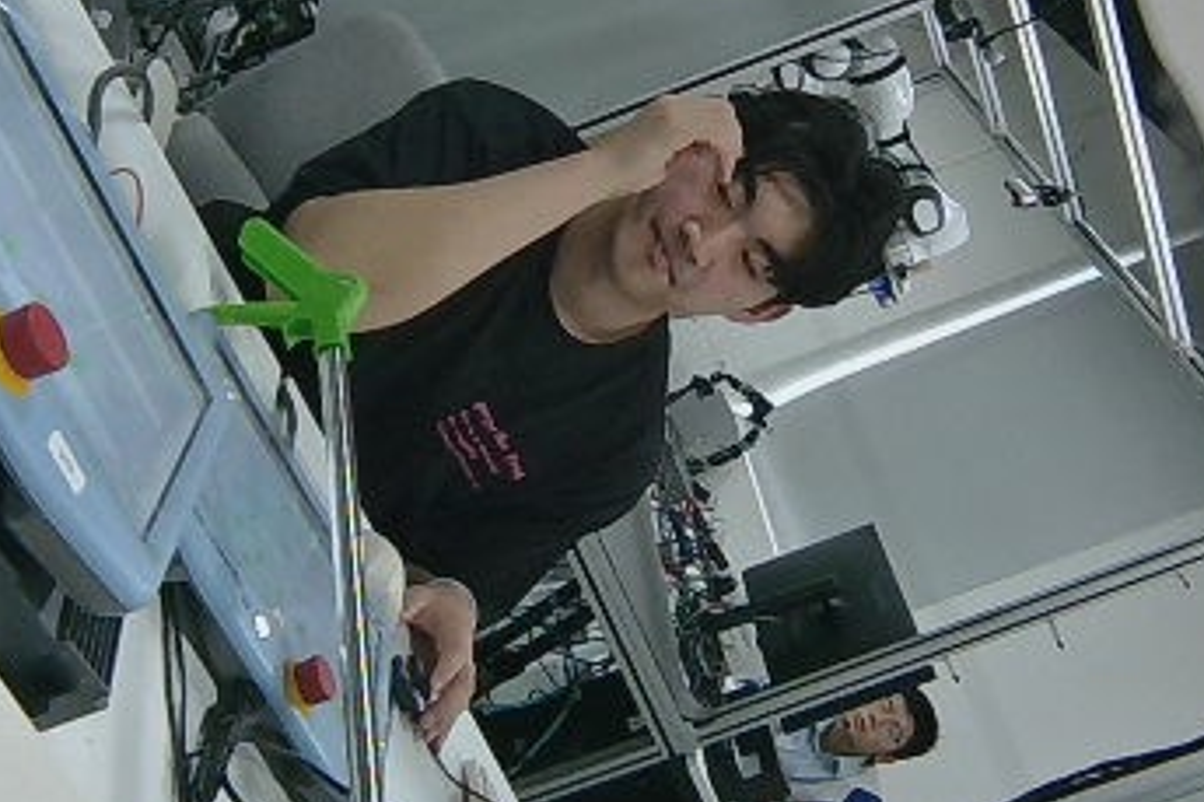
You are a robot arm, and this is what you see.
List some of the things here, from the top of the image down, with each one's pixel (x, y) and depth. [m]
1. gray chair: [351, 71]; 1.699 m
2. green plastic clamp: [320, 306]; 1.133 m

